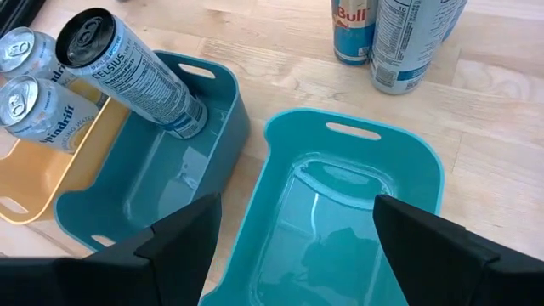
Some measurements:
Turning the photo 90 degrees so its left edge becomes the bottom, would the blue-marked can @ (354, 12) be above or below the gripper?

above

Counting everything to the gripper's right as seen by the camera, is the blue-marked can @ (354, 12) one of the things counted?

yes

